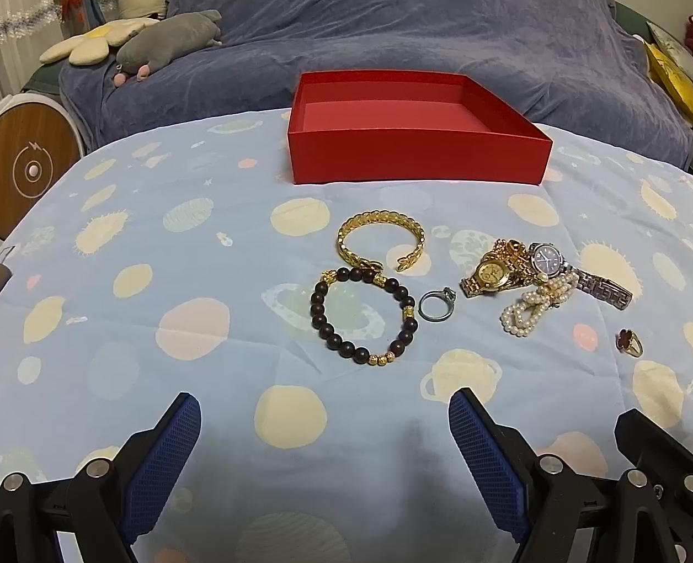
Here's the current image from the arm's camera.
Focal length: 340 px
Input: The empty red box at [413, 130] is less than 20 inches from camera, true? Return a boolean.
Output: true
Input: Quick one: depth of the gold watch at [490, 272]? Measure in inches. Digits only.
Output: 8
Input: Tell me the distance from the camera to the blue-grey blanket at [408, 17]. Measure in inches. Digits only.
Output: 37
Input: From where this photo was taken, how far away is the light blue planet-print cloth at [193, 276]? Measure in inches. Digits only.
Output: 9
